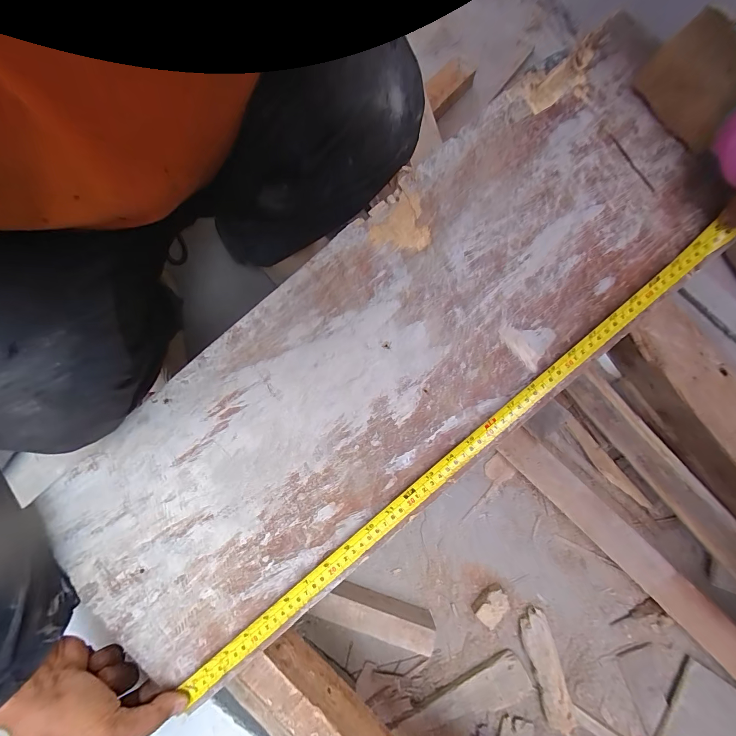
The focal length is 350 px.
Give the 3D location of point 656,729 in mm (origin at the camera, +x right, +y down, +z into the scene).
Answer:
(435, 544, 522)

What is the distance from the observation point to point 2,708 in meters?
0.257

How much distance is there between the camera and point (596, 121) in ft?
1.114

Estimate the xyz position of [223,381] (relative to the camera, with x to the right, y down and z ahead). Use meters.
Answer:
(-0.139, 0.013, 0.335)

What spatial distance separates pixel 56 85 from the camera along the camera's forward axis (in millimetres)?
157

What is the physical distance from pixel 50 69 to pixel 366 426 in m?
0.294

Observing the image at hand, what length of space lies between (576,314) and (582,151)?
160 millimetres

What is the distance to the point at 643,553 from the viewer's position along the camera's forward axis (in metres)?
0.528

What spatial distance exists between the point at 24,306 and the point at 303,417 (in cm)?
21.5

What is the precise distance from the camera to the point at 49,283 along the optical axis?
0.830 ft

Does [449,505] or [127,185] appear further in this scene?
[449,505]

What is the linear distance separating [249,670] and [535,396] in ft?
1.278

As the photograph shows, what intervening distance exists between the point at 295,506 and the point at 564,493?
45.4cm

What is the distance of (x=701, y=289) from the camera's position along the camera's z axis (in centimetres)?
66.7

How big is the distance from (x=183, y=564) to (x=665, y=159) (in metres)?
0.612

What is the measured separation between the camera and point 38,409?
9.22 inches

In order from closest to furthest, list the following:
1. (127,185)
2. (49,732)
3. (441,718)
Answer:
(127,185), (49,732), (441,718)

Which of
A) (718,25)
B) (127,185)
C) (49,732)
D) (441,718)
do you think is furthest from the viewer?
(441,718)

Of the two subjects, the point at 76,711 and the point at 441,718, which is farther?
the point at 441,718

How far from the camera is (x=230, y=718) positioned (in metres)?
0.371

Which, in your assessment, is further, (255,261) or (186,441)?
(255,261)

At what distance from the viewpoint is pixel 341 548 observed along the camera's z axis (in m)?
0.333

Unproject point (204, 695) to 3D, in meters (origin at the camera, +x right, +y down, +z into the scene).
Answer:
(-0.157, 0.314, 0.335)
